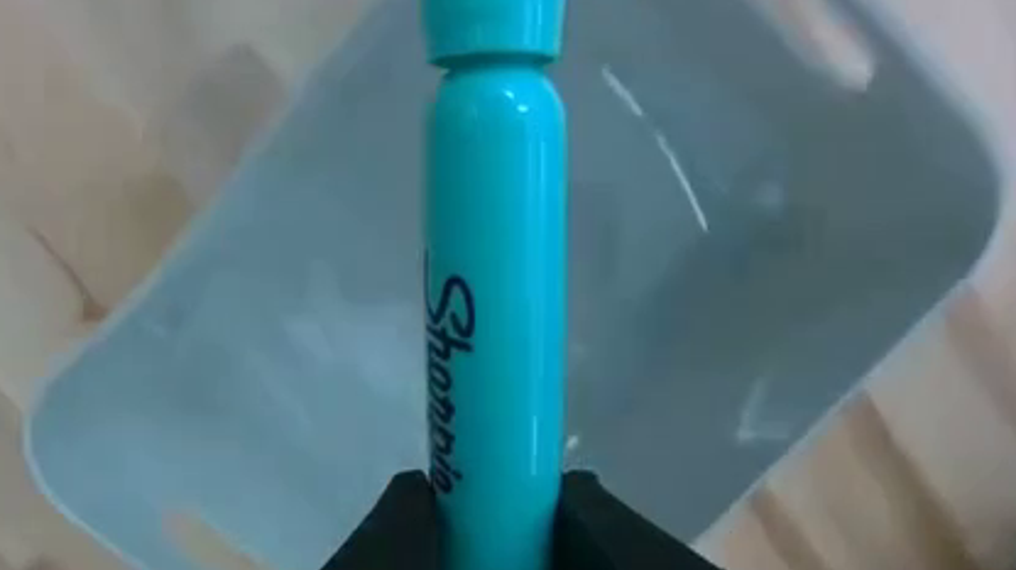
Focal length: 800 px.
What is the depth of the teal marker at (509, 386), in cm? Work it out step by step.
Actual size ≈ 1.6 cm
Opposite edges: (427, 386), (564, 386)
Size in the image = 564 − 427 = 137 px
Distance = focal length × actual size ÷ size in the image = 800 × 1.6 ÷ 137 = 9.3 cm
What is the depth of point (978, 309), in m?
0.250
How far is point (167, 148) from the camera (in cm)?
23.5
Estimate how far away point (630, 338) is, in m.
0.250
